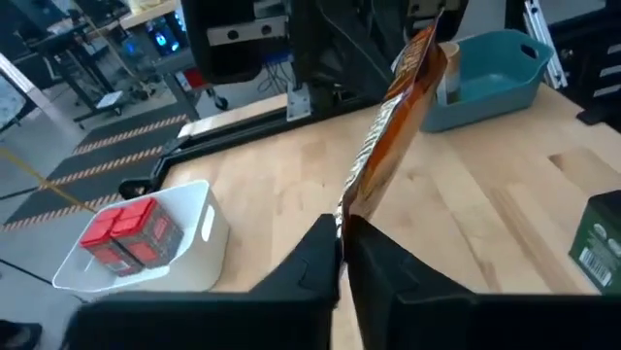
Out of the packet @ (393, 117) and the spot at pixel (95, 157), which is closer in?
the packet @ (393, 117)
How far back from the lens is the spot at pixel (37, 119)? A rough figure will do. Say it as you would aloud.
four hundred sixty-nine centimetres
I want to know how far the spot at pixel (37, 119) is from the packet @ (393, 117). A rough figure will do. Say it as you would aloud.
six hundred twenty-seven centimetres
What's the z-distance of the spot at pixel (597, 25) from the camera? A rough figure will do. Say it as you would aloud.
fifty-three centimetres
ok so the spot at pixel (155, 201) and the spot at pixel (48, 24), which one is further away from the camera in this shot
the spot at pixel (48, 24)
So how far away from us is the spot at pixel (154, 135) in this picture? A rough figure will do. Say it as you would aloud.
two hundred ninety-six centimetres
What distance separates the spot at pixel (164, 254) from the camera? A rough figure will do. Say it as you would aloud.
forty-five centimetres
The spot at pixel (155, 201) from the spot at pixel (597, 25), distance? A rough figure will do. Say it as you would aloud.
seventy-seven centimetres
